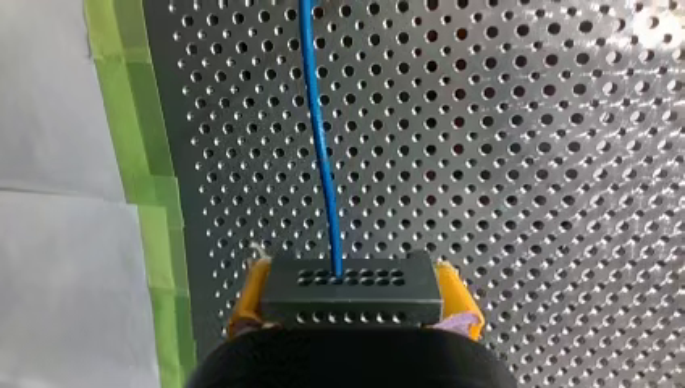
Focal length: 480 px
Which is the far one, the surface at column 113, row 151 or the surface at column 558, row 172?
The surface at column 113, row 151.

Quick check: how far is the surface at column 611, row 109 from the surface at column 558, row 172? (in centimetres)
5.4 cm.

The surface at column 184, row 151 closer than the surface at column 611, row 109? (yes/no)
No.

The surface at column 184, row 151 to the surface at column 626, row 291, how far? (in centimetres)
36.9 cm.

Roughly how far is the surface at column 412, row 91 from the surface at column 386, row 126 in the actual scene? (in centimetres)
3.2 cm.

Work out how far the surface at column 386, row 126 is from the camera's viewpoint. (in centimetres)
36.8 cm.

